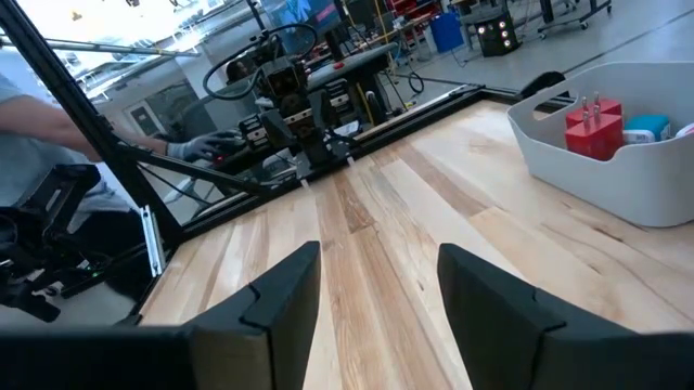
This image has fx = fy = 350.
Q1. How far is the surface at 445,25 from where the picture was taken?
A1. approx. 554.8 cm

Q2. How far apart are the surface at 626,115 and the surface at 445,25 in real space, point to point?
A2. approx. 590.5 cm

Q3. The surface at 222,225 or the surface at 389,358, which one's closer?
A3. the surface at 389,358

Q4. What's the as-the-crow-flies distance from the surface at 389,358 to the surface at 222,225?
A4. approx. 56.0 cm

